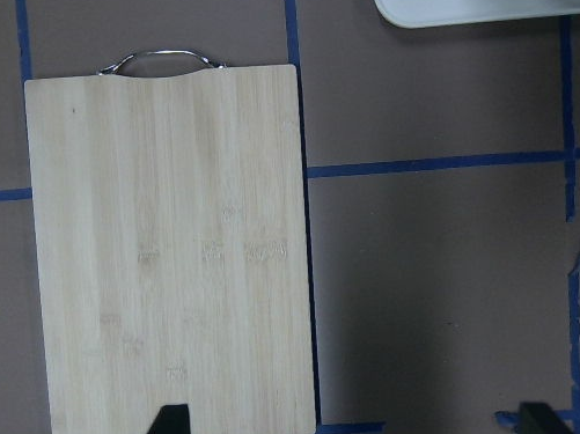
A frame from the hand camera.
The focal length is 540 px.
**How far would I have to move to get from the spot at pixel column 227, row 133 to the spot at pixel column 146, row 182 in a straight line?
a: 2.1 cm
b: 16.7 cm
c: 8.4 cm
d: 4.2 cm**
c

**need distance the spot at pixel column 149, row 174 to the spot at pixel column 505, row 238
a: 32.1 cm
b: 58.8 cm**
a

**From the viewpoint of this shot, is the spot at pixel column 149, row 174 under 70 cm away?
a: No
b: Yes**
b

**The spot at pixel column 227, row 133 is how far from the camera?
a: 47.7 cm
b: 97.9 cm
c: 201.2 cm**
a

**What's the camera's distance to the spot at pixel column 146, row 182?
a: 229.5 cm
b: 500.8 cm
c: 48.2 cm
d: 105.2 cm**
c

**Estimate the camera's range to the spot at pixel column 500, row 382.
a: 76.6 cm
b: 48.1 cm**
b

